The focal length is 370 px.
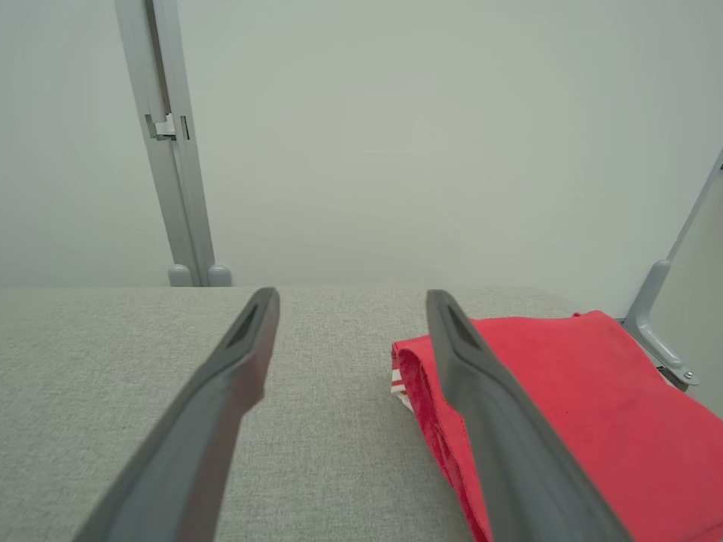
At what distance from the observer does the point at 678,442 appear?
21.7 cm

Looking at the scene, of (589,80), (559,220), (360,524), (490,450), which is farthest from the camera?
(559,220)

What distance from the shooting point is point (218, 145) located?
1.916 feet

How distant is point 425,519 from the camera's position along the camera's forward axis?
0.208 metres

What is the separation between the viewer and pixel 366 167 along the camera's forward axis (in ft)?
2.077

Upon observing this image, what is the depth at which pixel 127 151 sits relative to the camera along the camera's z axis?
568 mm

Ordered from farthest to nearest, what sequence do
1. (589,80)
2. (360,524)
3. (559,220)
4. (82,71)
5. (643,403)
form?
(559,220) → (589,80) → (82,71) → (643,403) → (360,524)

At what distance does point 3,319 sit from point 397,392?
37.2 centimetres

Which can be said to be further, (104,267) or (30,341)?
(104,267)

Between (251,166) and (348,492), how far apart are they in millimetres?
524

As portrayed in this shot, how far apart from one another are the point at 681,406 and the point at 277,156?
1.870 feet

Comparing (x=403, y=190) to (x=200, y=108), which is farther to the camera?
(x=403, y=190)

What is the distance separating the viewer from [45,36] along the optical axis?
0.474m

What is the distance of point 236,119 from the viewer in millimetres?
568

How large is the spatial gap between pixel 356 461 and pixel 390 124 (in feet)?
1.701

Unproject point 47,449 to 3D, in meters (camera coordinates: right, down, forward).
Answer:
(-0.195, 0.112, 0.215)

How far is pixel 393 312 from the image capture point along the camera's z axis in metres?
0.379

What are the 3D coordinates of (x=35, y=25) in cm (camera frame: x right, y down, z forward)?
(-45.2, -34.2, 46.6)

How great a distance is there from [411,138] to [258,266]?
14.13 inches

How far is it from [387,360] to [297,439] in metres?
0.101

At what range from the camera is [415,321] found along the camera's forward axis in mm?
367

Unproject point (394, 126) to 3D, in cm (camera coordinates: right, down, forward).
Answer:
(5.4, -23.4, 60.6)

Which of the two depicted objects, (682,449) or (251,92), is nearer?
(682,449)
